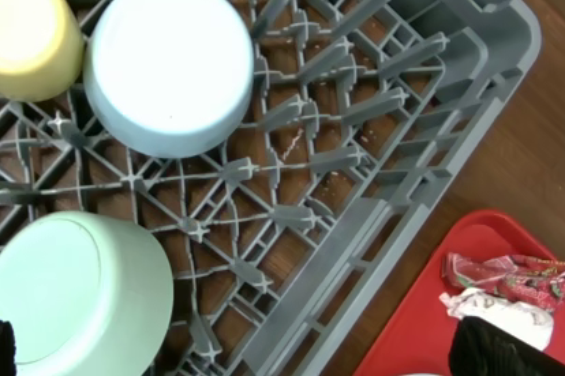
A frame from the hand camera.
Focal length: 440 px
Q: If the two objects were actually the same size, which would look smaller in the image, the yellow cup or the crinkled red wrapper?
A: The crinkled red wrapper
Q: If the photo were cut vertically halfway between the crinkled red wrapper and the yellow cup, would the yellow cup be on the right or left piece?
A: Left
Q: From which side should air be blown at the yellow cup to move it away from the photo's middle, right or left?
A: Right
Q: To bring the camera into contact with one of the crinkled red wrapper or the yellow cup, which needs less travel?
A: The yellow cup
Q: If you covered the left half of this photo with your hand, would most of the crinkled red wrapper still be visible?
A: Yes
